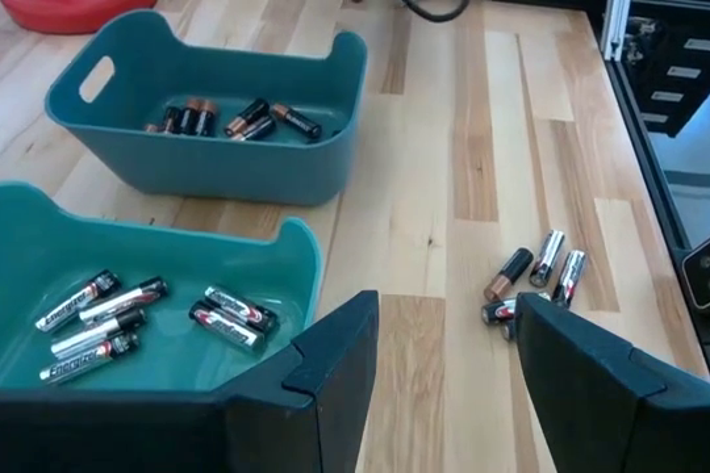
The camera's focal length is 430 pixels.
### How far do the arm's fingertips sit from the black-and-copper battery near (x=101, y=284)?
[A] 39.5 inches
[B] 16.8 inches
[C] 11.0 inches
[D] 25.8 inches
C

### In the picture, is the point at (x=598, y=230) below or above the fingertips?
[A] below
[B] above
B

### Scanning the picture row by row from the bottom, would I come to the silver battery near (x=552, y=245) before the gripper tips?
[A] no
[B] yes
A

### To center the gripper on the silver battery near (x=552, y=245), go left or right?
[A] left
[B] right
B

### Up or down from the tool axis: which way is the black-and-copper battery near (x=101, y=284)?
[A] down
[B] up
A

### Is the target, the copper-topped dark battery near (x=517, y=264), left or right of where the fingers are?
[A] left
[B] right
B

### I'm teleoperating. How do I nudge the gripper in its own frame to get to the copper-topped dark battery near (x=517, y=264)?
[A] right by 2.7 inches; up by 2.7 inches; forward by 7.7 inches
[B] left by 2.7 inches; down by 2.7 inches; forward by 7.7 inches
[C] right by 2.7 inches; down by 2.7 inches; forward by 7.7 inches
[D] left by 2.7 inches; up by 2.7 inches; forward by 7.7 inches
C

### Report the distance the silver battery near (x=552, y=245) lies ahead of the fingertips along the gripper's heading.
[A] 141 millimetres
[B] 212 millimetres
B

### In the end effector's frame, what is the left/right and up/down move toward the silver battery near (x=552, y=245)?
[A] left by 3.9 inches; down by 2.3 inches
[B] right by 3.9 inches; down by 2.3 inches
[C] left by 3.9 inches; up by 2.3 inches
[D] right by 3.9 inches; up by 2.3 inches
B

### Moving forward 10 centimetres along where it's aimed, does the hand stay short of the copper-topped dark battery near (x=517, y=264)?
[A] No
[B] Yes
B

